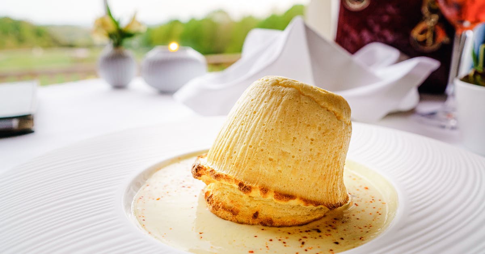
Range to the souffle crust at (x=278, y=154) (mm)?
That's 241 mm.
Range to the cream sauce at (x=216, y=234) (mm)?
That's 231 mm.
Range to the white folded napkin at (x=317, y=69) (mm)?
That's 407 mm.
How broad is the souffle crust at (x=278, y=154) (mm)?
I'd estimate 69 mm.
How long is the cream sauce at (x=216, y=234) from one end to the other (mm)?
Looks like 125 mm.
